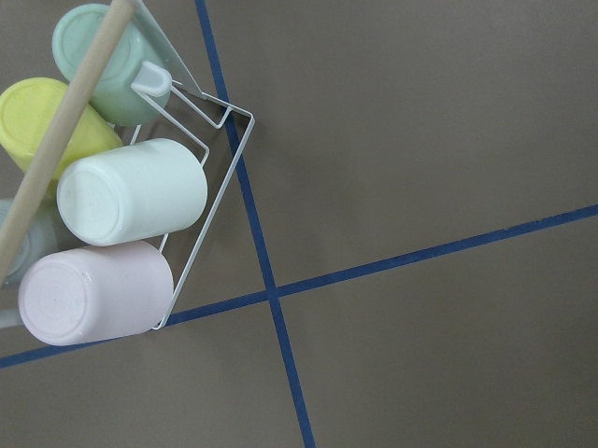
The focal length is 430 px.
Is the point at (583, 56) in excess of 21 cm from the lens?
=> yes
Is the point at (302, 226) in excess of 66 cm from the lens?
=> no
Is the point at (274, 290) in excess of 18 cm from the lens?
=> yes
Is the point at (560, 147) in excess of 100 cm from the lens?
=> no
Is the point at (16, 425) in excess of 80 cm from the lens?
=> no
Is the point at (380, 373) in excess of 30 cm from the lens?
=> yes
